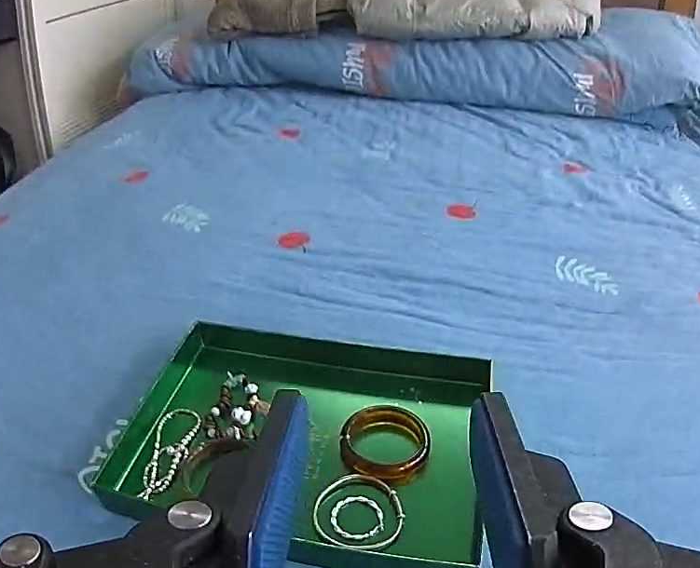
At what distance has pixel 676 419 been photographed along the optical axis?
48.1 centimetres

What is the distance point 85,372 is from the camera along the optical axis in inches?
21.76

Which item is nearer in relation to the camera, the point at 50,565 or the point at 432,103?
the point at 50,565

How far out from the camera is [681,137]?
116.4 cm

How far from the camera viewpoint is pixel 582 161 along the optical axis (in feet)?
3.32

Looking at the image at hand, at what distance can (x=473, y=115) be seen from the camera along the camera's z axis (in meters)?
1.22

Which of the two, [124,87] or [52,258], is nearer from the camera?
[52,258]

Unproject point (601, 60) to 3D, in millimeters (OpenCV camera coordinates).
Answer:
(580, -519, 1169)

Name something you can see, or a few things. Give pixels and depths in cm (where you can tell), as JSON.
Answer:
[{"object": "green tray", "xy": [473, 563]}, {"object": "amber bangle", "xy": [385, 438]}, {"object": "blue bedspread", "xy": [470, 237], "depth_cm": 77.2}, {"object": "white bead strand", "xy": [168, 451]}]

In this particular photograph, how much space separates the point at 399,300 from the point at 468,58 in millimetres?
813

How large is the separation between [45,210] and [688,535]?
3.239 feet

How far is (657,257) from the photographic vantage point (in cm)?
73.2

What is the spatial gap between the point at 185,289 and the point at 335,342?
0.765 feet

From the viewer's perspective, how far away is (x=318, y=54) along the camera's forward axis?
1302 millimetres

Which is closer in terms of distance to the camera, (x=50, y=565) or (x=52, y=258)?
(x=50, y=565)

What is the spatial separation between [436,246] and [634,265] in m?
0.28

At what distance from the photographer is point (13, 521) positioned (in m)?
0.40

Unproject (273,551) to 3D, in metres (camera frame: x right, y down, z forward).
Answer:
(-0.012, 0.041, 0.082)
